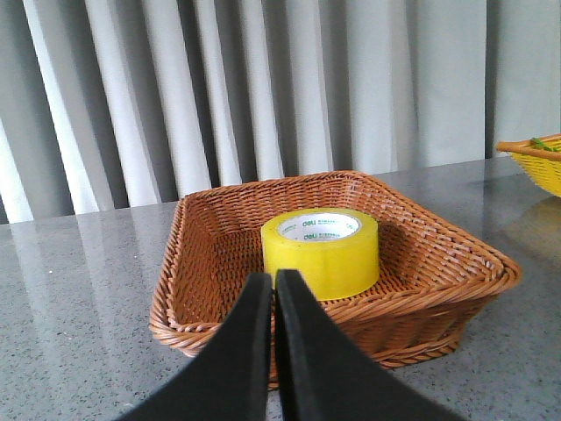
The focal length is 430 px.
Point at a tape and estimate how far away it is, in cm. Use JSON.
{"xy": [330, 243], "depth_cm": 36.4}
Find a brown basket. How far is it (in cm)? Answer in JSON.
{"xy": [441, 274], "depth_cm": 34.7}
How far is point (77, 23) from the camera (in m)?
0.697
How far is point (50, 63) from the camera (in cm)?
67.3
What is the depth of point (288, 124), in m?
0.788
